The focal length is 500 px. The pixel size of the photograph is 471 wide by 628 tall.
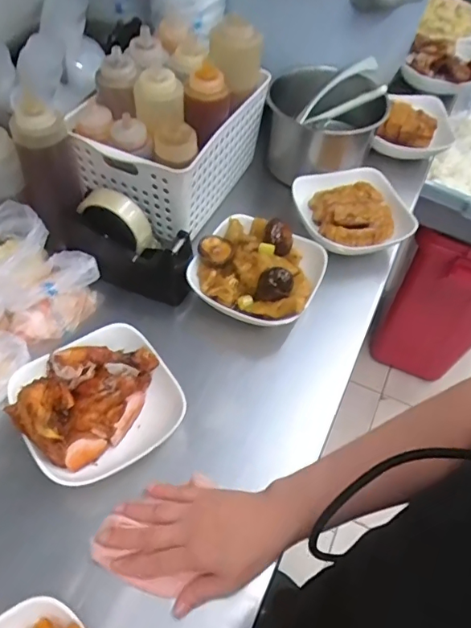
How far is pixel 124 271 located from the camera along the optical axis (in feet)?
2.013

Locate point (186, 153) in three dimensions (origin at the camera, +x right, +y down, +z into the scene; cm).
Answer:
(-5.5, -18.1, 56.5)

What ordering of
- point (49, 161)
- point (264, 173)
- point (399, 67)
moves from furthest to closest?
point (399, 67), point (264, 173), point (49, 161)

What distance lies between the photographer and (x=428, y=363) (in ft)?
4.797

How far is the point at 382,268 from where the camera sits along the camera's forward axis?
72.4 centimetres

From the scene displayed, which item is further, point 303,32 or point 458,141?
point 458,141

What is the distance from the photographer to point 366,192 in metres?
0.684

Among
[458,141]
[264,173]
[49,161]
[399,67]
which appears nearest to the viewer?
[49,161]

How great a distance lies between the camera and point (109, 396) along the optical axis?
0.476 meters

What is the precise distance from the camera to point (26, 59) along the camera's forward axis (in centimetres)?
62.6

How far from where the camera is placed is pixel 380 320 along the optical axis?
1406mm

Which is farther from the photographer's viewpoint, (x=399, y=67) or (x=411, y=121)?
(x=399, y=67)

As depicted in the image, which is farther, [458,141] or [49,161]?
[458,141]

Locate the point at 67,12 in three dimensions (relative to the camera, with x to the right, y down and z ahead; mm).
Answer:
(-212, -380, 633)

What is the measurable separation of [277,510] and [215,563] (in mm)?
66

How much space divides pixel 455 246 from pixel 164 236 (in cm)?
72.9

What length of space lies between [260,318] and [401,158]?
0.437m

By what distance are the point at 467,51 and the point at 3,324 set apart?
102.8cm

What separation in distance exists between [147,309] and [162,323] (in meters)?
0.027

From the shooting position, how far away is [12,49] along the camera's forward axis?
23.88 inches

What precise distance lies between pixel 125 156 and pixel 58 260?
0.151 metres

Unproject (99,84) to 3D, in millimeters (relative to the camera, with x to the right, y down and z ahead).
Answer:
(-163, -274, 597)

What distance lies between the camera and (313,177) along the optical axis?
0.700 metres
